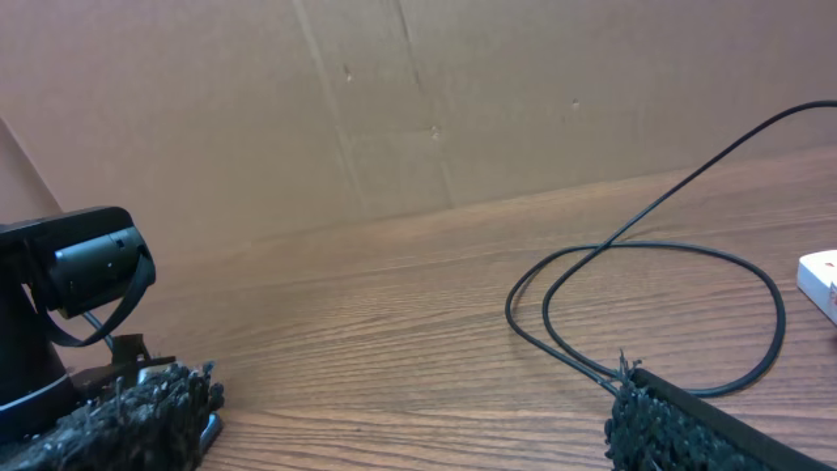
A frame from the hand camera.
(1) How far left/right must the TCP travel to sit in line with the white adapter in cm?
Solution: right by 28.4 cm
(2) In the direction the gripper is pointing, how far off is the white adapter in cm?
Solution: about 19.3 cm
